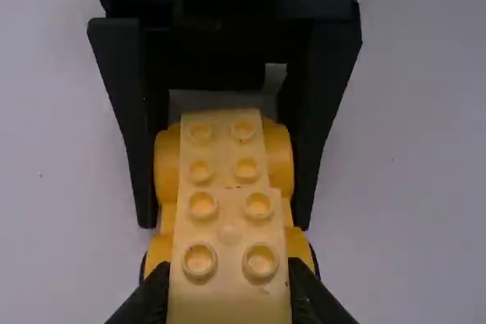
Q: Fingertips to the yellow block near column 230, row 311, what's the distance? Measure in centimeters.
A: Approx. 1 cm.
